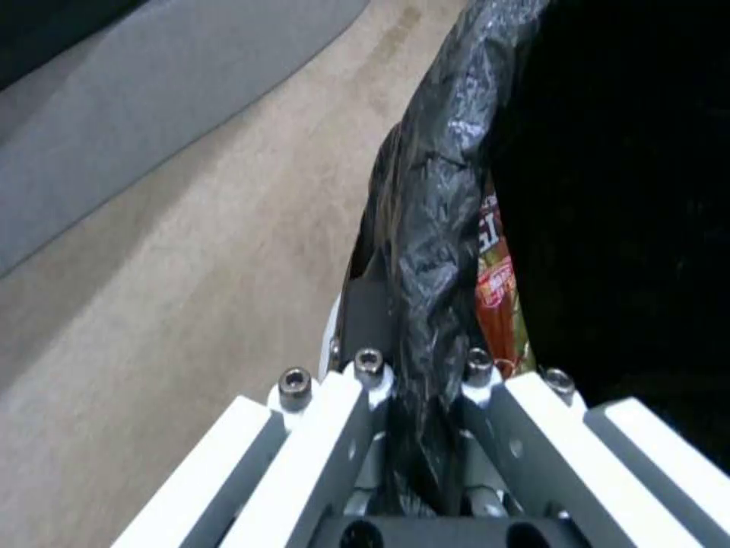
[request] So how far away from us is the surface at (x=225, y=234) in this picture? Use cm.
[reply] 56
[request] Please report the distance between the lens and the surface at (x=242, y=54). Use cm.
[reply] 63
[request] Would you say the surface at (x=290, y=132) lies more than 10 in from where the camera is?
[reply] yes
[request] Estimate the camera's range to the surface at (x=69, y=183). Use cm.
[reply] 48
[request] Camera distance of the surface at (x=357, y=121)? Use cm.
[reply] 72
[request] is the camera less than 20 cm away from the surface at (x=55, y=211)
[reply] no
